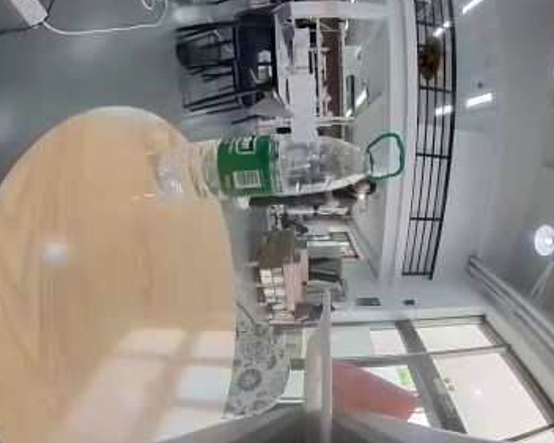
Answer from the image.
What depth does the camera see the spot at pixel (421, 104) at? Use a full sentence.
From the viewpoint of this photo, the spot at pixel (421, 104) is 3.854 m away.

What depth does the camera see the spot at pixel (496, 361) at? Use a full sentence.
From the viewpoint of this photo, the spot at pixel (496, 361) is 2.229 m away.

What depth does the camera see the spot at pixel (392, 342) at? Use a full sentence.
From the viewpoint of this photo, the spot at pixel (392, 342) is 2.999 m away.

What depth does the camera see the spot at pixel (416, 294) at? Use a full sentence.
From the viewpoint of this photo, the spot at pixel (416, 294) is 3.766 m away.

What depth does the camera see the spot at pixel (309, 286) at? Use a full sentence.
From the viewpoint of this photo, the spot at pixel (309, 286) is 3.652 m away.

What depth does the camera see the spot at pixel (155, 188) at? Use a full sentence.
From the viewpoint of this photo, the spot at pixel (155, 188) is 0.329 m away.

